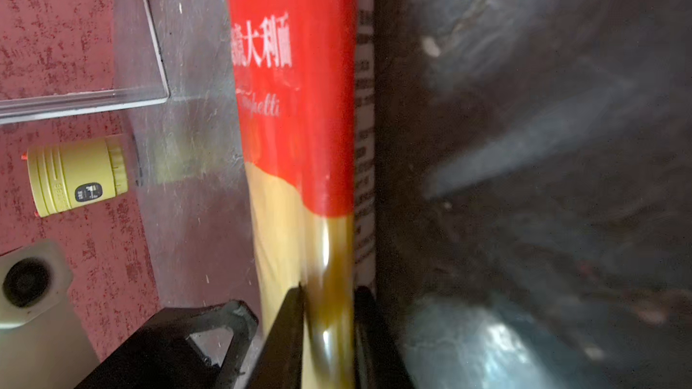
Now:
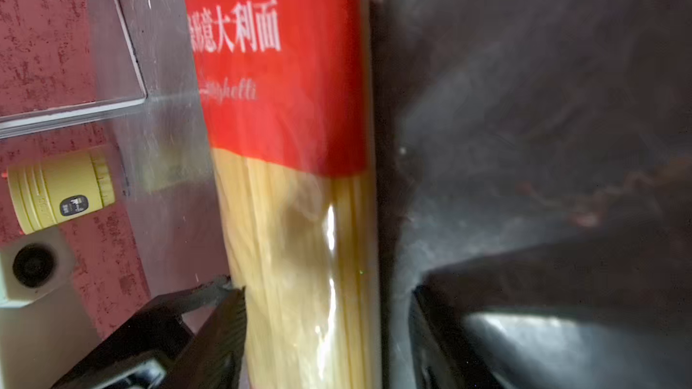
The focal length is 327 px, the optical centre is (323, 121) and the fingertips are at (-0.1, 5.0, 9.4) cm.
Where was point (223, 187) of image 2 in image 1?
[252, 202]
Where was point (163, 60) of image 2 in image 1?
[190, 65]
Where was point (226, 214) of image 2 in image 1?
[256, 231]
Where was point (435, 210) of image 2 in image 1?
[479, 270]
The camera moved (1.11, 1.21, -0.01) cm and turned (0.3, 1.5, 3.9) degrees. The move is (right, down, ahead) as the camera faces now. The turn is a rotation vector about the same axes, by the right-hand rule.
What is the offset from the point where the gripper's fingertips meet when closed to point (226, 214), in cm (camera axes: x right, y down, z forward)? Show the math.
In image 1: (256, 231)
Lens distortion: small
Corrected for the turn = (256, 231) rotated by (-0.3, -1.5, -3.9) degrees = (255, 238)
Shift in x = 255 - 226 = 29 px
Pixels from centre = 255 - 323 = -68 px
Depth = (focal length × move right - pixels from centre × move ahead) / shift = (327 × 1.11 - (-68) × (-0.01)) / 29 = (362.97 - 0.68) / 29 = 362.29 / 29 = 12.5 cm
Right of the camera ≈ -3.7 cm
Down from the camera ≈ 3.3 cm
From the fingertips = (right, down, depth) - fingertips = (-3.7, 3.3, 12.5) - (-0.1, 5.0, 9.4) = (-3.6, -1.7, 3.1) cm
Between the fingers? no
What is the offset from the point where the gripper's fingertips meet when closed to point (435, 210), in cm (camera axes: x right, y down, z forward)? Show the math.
In image 1: (479, 270)
Lens distortion: small
Corrected for the turn = (479, 270) rotated by (-0.3, -1.5, -3.9) degrees = (479, 260)
Shift in y = 260 - 210 = 50 px
Pixels from centre = 260 - 121 = 139 px
Depth = (focal length × move down - pixels from centre × move ahead) / shift = (327 × 1.21 - 139 × (-0.01)) / 50 = (395.67 - (-1.39)) / 50 = 397.06 / 50 = 7.9 cm
Right of the camera ≈ 2.7 cm
Down from the camera ≈ 2.0 cm
From the fingertips = (right, down, depth) - fingertips = (2.7, 2.0, 7.9) - (-0.1, 5.0, 9.4) = (2.8, -3.0, -1.5) cm
Between the fingers? no
